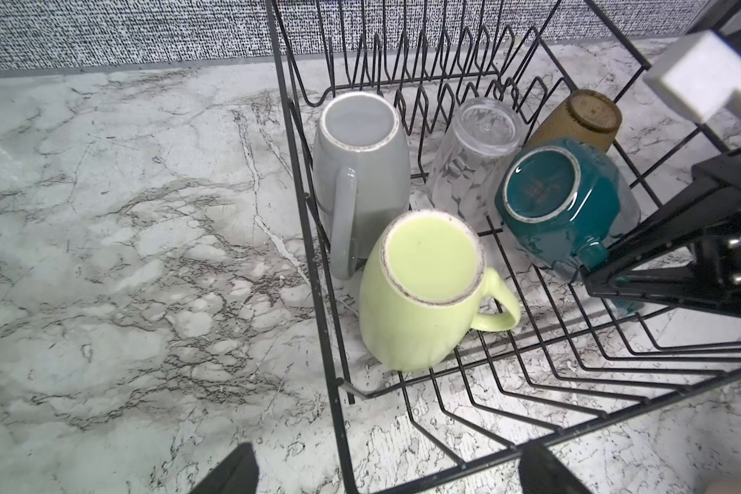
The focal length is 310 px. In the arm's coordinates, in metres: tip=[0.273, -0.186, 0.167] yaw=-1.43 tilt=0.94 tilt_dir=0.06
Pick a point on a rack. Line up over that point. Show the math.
Rack: at (583, 369)
Going straight down, the gripper lands at: (359, 451)
Offset right in the image ≈ 0.192 m
Offset up in the image ≈ 0.060 m
Image right, in the arm's axes = (cos(yaw), sin(yaw)) = (cos(-1.43), sin(-1.43)) = (0.140, -0.990)
Image up, in the arm's axes = (-sin(yaw), cos(yaw)) = (0.990, 0.140)
Move = offset right × image right + offset up × image up = 0.192 × (0.140, -0.990) + 0.060 × (0.990, 0.140) = (0.086, -0.182) m
Target = tip + move = (0.273, -0.186) + (0.086, -0.182) = (0.359, -0.368) m
Distance to move = √(0.086² + (-0.182)²) = 0.201 m
Lined up before moving (within 0.02 m)? 0.201 ≥ 0.02, so no
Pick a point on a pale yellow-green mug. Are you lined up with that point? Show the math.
Pale yellow-green mug: at (426, 282)
Going straight down, the gripper lands at: (359, 451)
Offset right in the image ≈ 0.027 m
Offset up in the image ≈ 0.073 m
Image right, in the arm's axes = (cos(yaw), sin(yaw)) = (cos(-1.43), sin(-1.43)) = (0.140, -0.990)
Image up, in the arm's axes = (-sin(yaw), cos(yaw)) = (0.990, 0.140)
Move = offset right × image right + offset up × image up = 0.027 × (0.140, -0.990) + 0.073 × (0.990, 0.140) = (0.076, -0.017) m
Target = tip + move = (0.273, -0.186) + (0.076, -0.017) = (0.349, -0.203) m
Distance to move = √(0.076² + (-0.017)²) = 0.078 m
Lined up (within 0.02 m)? 0.078 ≥ 0.02, so no
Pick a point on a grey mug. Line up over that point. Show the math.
Grey mug: at (362, 154)
Going straight down, the gripper lands at: (359, 451)
Offset right in the image ≈ -0.010 m
Offset up in the image ≈ 0.158 m
Image right, in the arm's axes = (cos(yaw), sin(yaw)) = (cos(-1.43), sin(-1.43)) = (0.140, -0.990)
Image up, in the arm's axes = (-sin(yaw), cos(yaw)) = (0.990, 0.140)
Move = offset right × image right + offset up × image up = -0.010 × (0.140, -0.990) + 0.158 × (0.990, 0.140) = (0.155, 0.032) m
Target = tip + move = (0.273, -0.186) + (0.155, 0.032) = (0.428, -0.154) m
Distance to move = √(0.155² + 0.032²) = 0.158 m
Lined up before moving (within 0.02 m)? 0.158 ≥ 0.02, so no
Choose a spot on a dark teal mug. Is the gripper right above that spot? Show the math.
Dark teal mug: at (558, 204)
Going straight down, the gripper lands at: (359, 451)
Offset right in the image ≈ 0.111 m
Offset up in the image ≈ 0.127 m
Image right, in the arm's axes = (cos(yaw), sin(yaw)) = (cos(-1.43), sin(-1.43)) = (0.140, -0.990)
Image up, in the arm's axes = (-sin(yaw), cos(yaw)) = (0.990, 0.140)
Move = offset right × image right + offset up × image up = 0.111 × (0.140, -0.990) + 0.127 × (0.990, 0.140) = (0.141, -0.092) m
Target = tip + move = (0.273, -0.186) + (0.141, -0.092) = (0.414, -0.278) m
Distance to move = √(0.141² + (-0.092)²) = 0.168 m
Lined up (within 0.02 m)? 0.168 ≥ 0.02, so no
